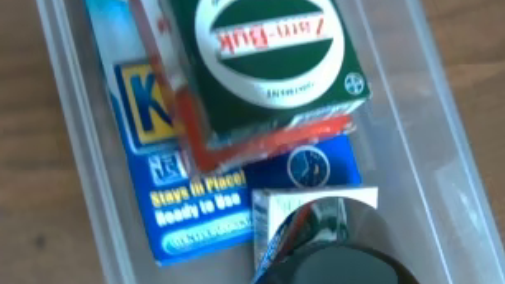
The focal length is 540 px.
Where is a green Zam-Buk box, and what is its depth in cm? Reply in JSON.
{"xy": [274, 75], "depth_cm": 19.1}
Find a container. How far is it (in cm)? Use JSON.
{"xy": [410, 141], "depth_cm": 31.1}
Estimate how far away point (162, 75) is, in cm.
21.5
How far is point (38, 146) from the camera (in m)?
0.24
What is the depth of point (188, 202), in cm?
22.9
